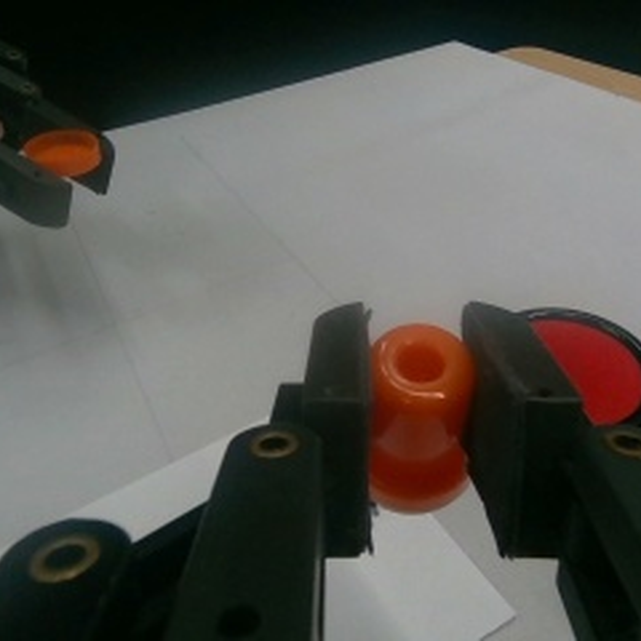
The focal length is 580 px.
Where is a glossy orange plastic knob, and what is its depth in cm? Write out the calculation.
Position in the image: (417, 359)
Opposite edges: (420, 511), (424, 324)
Apparent size = √((424 − 420)² + (511 − 324)²) = 187 px
Physical size ≈ 3.1 cm
Depth = focal length × physical size / apparent size = 580 × 3.1 / 187 = 9.6 cm
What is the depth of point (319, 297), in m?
0.272
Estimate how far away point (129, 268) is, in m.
0.303
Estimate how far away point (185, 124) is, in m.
0.448
